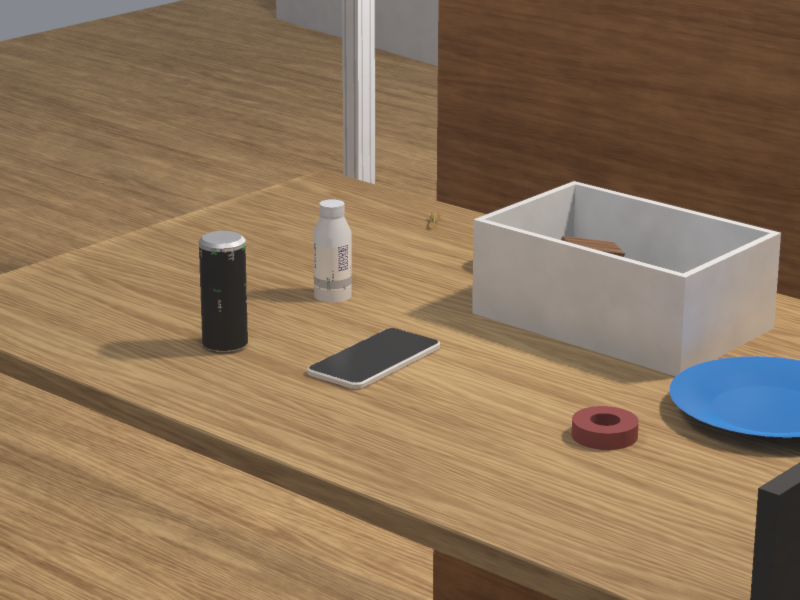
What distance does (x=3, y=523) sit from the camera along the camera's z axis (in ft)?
12.60

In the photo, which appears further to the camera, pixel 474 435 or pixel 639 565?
pixel 474 435

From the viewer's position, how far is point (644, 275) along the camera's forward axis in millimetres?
2302

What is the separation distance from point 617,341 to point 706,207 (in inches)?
25.10

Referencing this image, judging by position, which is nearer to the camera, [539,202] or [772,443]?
[772,443]

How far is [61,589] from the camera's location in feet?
11.83

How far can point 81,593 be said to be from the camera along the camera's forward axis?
359.3 centimetres

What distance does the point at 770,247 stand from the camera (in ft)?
7.86

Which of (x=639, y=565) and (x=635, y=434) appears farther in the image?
(x=635, y=434)

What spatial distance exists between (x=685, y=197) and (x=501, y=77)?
0.36m

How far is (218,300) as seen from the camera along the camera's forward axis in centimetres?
234.3

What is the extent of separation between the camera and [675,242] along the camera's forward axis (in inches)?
98.43

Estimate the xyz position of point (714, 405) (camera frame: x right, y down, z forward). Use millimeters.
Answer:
(340, 114, 2226)

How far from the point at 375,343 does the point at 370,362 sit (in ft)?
0.19

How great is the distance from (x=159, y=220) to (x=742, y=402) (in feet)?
11.22

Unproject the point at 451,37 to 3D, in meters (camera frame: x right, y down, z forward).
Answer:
(0.079, -0.404, 3.166)

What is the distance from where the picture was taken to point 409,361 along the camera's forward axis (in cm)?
233.8

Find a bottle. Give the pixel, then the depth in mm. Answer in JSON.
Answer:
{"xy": [332, 254], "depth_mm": 2502}
